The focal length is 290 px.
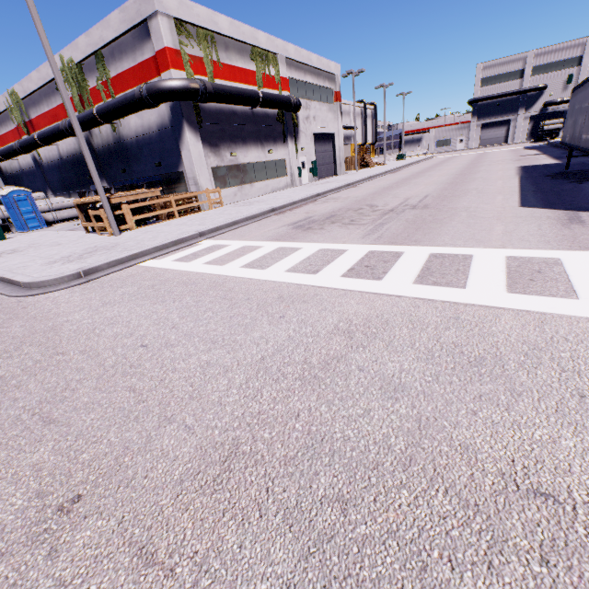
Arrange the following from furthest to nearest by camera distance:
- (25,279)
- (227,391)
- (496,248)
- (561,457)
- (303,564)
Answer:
(25,279), (496,248), (227,391), (561,457), (303,564)

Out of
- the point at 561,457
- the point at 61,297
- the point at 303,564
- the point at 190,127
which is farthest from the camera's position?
the point at 190,127

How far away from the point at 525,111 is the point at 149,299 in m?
78.5

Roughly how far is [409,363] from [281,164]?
25.7 m

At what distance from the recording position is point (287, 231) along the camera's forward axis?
10.8 metres

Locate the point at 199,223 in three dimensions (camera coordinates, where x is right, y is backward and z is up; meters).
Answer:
(-4.40, -13.62, 3.30)

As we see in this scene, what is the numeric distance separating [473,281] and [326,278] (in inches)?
104

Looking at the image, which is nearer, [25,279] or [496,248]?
[496,248]

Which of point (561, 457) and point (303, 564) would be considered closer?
point (303, 564)

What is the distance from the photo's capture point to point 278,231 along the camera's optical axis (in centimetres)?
1098

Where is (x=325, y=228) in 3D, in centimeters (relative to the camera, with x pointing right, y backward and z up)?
(109, -1038, 232)

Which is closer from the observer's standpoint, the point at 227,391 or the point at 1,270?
the point at 227,391

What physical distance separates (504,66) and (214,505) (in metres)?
81.2

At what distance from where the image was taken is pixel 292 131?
85.7ft

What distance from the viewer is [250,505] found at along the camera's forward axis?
7.13 ft

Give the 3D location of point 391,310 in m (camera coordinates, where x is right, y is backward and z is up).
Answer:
(1.50, -4.54, -0.25)

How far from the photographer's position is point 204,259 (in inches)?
339

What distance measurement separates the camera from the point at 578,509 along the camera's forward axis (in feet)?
6.23

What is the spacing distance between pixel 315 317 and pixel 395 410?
2076 mm

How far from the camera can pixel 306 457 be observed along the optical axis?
2467mm

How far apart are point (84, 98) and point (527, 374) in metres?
29.3

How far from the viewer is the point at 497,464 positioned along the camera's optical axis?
7.29 feet

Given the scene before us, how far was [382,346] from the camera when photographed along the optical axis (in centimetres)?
373
